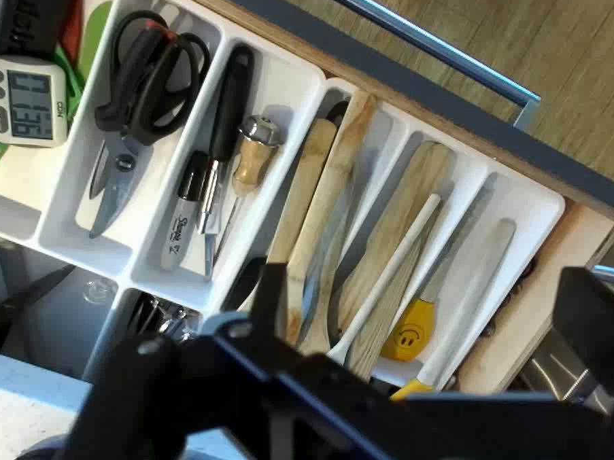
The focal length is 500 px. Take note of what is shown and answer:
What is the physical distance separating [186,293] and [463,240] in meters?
0.321

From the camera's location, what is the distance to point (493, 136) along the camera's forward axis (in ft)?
1.398

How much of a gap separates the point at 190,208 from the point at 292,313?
0.153 metres

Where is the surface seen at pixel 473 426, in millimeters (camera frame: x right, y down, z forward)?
(30, 35, 88)

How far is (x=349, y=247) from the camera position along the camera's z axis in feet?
1.780

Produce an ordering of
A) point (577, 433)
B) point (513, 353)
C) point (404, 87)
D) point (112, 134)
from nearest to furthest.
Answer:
point (577, 433), point (404, 87), point (112, 134), point (513, 353)

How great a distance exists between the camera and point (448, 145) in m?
0.506

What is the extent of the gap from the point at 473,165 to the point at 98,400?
48.3 centimetres

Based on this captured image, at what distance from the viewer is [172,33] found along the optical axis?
0.436m

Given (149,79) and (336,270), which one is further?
(336,270)

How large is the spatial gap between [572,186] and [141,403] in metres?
0.466

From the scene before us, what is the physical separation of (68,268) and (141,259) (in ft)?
0.292

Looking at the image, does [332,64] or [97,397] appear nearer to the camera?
[97,397]

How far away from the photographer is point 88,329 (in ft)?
1.868

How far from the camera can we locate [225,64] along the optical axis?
45.8cm

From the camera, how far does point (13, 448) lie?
0.455m

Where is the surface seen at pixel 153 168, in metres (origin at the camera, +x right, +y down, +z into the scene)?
(-0.157, -0.063, 0.517)

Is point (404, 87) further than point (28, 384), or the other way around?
point (28, 384)

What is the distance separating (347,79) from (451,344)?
0.334m

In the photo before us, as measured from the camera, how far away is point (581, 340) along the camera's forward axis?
0.463 ft

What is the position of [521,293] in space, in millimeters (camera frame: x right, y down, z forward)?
(250, 75, 574)

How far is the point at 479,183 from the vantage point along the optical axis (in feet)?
1.687

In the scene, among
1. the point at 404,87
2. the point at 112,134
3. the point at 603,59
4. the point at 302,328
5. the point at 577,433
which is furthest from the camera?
the point at 603,59
